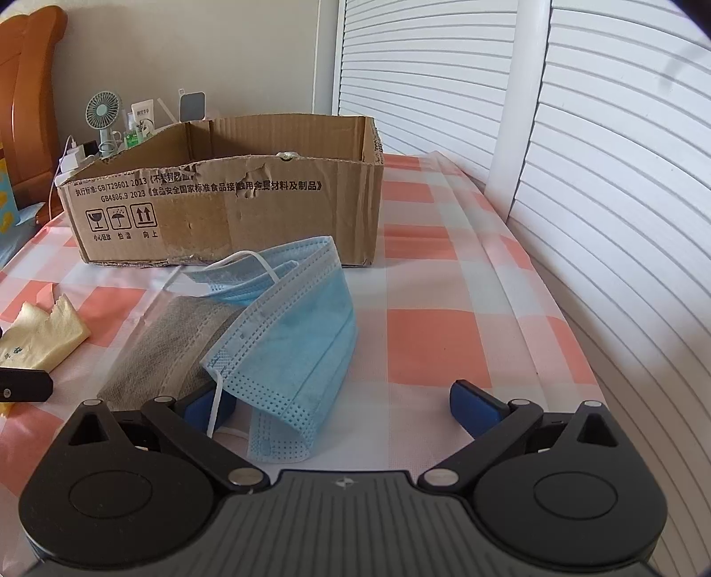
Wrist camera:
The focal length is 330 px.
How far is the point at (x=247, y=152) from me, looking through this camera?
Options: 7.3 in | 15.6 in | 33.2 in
15.6 in
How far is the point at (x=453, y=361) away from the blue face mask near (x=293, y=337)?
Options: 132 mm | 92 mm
92 mm
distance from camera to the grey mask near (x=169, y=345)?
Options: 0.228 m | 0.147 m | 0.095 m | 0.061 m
0.147 m
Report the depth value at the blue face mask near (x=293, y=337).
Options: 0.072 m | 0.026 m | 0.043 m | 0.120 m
0.120 m
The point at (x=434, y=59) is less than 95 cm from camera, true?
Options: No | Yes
Yes
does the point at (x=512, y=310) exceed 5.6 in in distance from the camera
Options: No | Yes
Yes
